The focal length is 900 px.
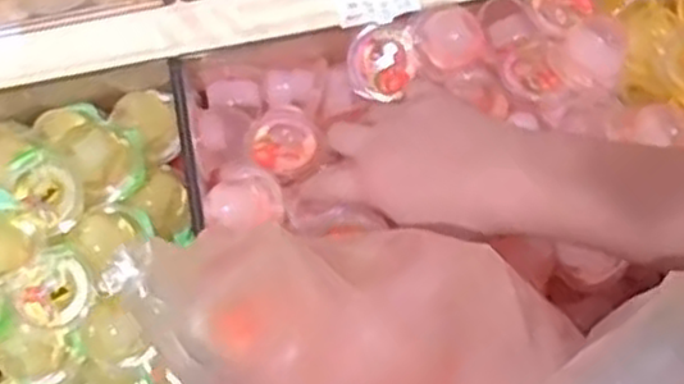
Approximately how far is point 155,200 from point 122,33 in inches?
4.83

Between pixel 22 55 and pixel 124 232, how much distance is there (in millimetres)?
160

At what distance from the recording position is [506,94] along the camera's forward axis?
0.612 m

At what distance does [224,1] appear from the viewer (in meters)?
0.666

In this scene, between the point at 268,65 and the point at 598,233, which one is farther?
the point at 268,65

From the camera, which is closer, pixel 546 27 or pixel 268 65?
pixel 546 27

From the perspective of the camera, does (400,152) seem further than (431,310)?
Yes

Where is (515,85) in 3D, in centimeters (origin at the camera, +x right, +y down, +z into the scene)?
(11.9, -7.4, 61.0)

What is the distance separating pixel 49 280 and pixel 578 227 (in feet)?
1.106

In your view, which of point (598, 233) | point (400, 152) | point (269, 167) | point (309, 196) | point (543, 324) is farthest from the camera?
point (269, 167)

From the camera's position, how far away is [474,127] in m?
0.495

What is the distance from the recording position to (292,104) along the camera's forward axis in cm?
67.9

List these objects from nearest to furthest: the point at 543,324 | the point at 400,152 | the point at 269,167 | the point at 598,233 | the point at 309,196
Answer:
the point at 543,324 → the point at 598,233 → the point at 400,152 → the point at 309,196 → the point at 269,167

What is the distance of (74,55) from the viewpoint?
2.164ft

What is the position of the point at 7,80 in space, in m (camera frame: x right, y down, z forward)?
(-0.241, -0.081, 0.661)

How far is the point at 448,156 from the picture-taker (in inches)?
19.65

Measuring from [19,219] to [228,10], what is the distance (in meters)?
0.206

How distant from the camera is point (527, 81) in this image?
1.997 ft

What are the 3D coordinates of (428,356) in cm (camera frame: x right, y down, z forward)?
(3.7, 7.0, 38.1)

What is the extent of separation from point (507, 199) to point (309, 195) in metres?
0.156

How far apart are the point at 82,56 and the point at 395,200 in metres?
0.277

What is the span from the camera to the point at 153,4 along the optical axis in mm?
646

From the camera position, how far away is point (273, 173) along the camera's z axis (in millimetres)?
644
